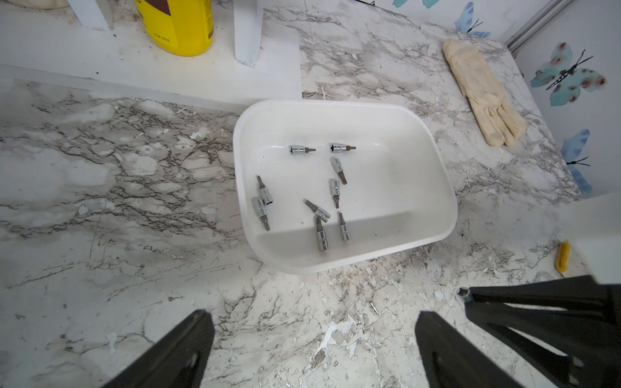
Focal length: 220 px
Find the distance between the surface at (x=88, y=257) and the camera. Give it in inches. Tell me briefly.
Around 7.4 inches.

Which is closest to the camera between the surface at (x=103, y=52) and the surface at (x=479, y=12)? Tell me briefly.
The surface at (x=103, y=52) is nearer the lens.

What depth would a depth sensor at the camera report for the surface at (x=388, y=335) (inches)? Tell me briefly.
I'd say 9.9 inches.

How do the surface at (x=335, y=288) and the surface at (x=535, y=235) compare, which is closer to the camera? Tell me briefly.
That would be the surface at (x=335, y=288).

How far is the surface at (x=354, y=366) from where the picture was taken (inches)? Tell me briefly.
Close to 9.0 inches.

